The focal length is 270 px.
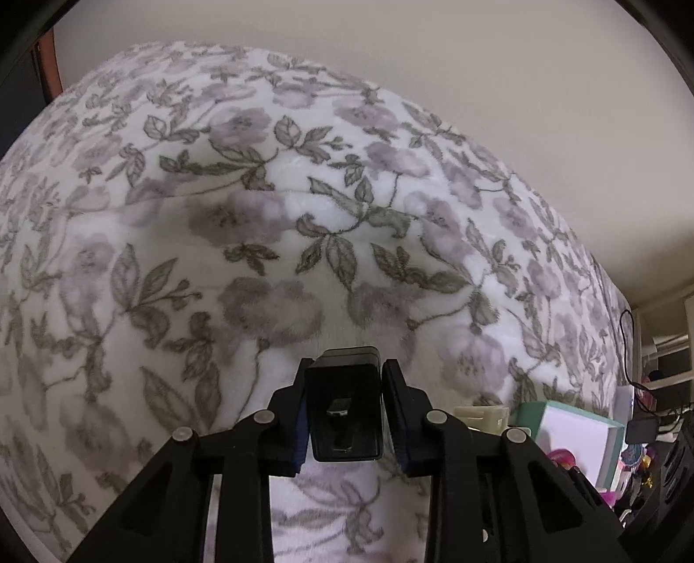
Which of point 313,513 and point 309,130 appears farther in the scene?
point 309,130

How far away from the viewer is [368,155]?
238mm

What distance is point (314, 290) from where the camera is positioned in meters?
0.177

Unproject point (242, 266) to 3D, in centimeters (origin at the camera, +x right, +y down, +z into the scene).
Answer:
(-7.0, -1.1, 17.0)

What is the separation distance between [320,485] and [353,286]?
136 mm

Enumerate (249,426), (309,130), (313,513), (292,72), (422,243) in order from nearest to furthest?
1. (249,426)
2. (313,513)
3. (422,243)
4. (309,130)
5. (292,72)

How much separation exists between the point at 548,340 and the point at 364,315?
20.8 centimetres

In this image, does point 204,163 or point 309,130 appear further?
point 309,130

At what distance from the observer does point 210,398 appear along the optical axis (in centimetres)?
13.5

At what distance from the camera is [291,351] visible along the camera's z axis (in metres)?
0.159

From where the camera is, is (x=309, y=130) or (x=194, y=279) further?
(x=309, y=130)

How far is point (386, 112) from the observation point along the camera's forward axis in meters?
0.276

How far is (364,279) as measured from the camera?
189 mm

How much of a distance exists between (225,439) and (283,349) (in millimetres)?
93

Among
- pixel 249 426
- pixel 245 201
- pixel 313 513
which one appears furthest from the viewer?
pixel 245 201

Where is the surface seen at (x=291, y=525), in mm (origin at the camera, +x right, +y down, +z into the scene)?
(-36, 154, 116)

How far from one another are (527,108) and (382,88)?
0.201 m

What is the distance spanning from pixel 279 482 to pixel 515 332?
8.87 inches

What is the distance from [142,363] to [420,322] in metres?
0.194

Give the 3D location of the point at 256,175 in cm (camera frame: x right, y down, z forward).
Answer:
(-7.3, -8.7, 19.8)

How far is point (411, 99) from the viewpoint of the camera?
0.306 meters

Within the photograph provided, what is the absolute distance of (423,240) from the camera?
20.9 cm

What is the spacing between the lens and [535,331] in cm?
22.0
